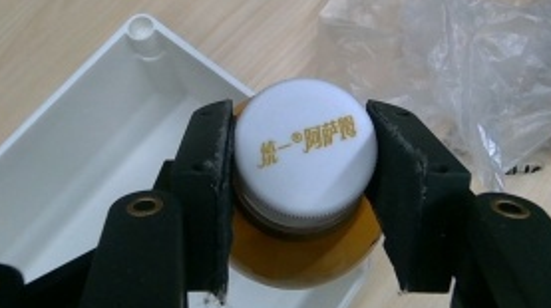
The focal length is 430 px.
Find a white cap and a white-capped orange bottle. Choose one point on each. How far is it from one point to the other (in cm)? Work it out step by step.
White cap: at (305, 128), depth ≈ 9.0 cm
White-capped orange bottle: at (295, 167), depth ≈ 8.7 cm
Gap across the image ≈ 0.8 cm
Depth gap = 9.0 - 8.7 = 0.3 cm
Straight-line distance = sqrt(gap across the image^2 + depth gap^2) = sqrt(0.8^2 + 0.3^2) = 0.9 cm
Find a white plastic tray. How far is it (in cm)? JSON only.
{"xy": [20, 217], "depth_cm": 28.9}
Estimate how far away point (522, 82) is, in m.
0.28
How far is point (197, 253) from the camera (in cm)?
7.5
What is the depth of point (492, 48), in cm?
27.7
